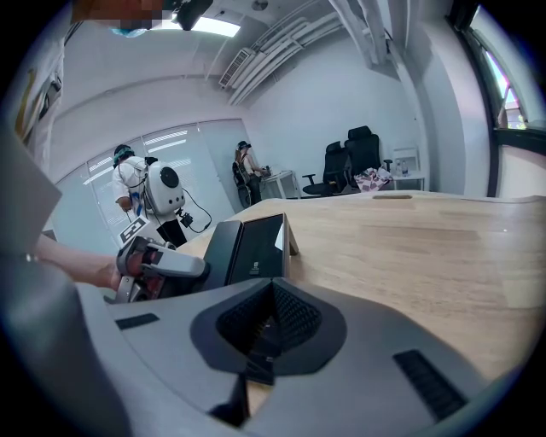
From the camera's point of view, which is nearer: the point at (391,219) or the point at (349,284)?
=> point at (349,284)
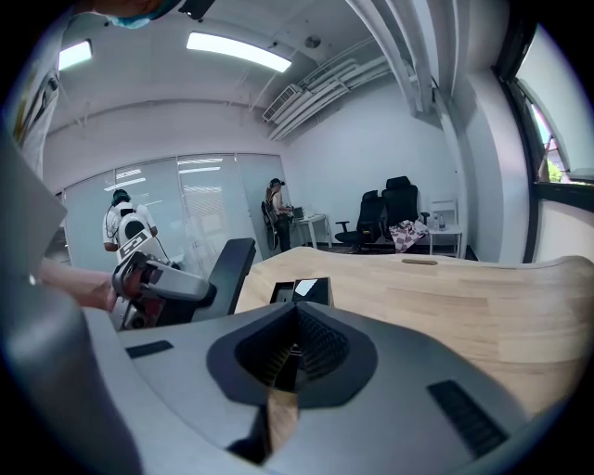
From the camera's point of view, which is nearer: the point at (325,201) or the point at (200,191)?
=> point at (200,191)
